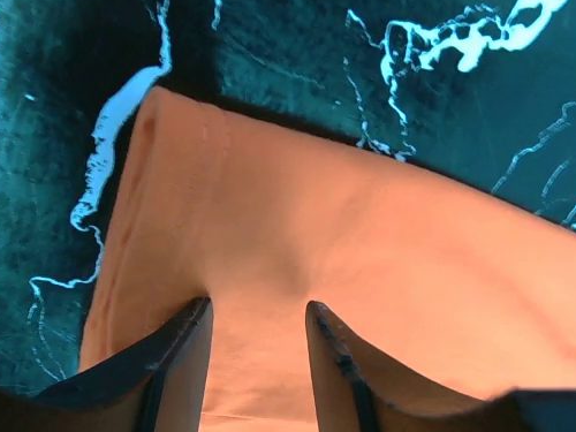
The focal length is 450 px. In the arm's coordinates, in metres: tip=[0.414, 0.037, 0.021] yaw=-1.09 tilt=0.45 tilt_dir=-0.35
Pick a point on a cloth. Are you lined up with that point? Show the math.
Cloth: pixel (264, 218)
Spot straight below the gripper: (251, 300)
Offset right in the image ~ 0.004 m
Offset up in the image ~ 0.031 m
Image right, in the arm's axes = (cos(yaw), sin(yaw)) = (cos(-1.09), sin(-1.09)) = (0.462, -0.887)
Image up, in the arm's axes = (-sin(yaw), cos(yaw)) = (0.887, 0.462)
Move = offset right * image right + offset up * image up = 0.004 * (0.462, -0.887) + 0.031 * (0.887, 0.462) = (0.029, 0.011) m
Target = tip + move = (0.414, 0.037) + (0.029, 0.011) = (0.443, 0.048) m
Length of the move = sqrt(0.029**2 + 0.011**2) = 0.031 m
Lined up (within 0.02 m)? 0.031 >= 0.02, so no
